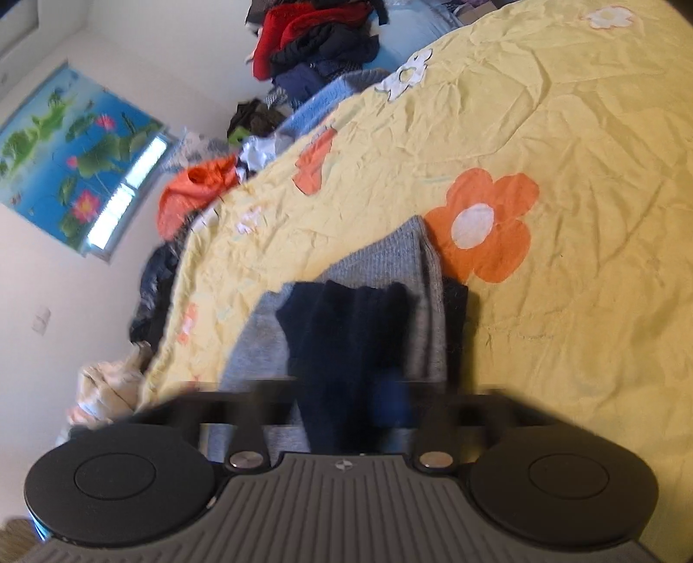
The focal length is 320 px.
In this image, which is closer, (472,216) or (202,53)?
(472,216)

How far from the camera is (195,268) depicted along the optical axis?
68.1cm

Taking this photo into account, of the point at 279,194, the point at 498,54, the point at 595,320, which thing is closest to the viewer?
the point at 595,320

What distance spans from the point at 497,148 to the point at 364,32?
4.888 feet

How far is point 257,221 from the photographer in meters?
0.504

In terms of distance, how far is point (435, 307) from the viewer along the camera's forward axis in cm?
17.0

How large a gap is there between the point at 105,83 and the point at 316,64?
2014mm

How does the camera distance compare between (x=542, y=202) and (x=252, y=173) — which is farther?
(x=252, y=173)

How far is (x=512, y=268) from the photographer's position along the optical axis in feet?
0.523

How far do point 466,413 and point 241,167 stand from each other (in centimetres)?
87.7

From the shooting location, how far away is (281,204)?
457mm

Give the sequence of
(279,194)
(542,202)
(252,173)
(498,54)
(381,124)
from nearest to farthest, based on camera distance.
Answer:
(542,202) → (498,54) → (381,124) → (279,194) → (252,173)

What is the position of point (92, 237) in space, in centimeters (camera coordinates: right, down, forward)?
(-168.7, -35.4, 169.1)

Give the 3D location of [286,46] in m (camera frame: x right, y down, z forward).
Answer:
(-0.254, -1.131, 1.170)

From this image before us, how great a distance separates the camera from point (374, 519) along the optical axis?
0.042 m

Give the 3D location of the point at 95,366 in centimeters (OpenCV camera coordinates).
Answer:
(-77.5, 24.2, 77.9)

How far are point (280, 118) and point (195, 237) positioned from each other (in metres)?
1.829

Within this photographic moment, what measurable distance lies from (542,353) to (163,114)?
290.3cm

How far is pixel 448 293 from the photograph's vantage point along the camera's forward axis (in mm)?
174

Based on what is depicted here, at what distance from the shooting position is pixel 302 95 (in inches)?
51.38

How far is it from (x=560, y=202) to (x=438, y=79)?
0.241m

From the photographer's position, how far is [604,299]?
0.363 ft
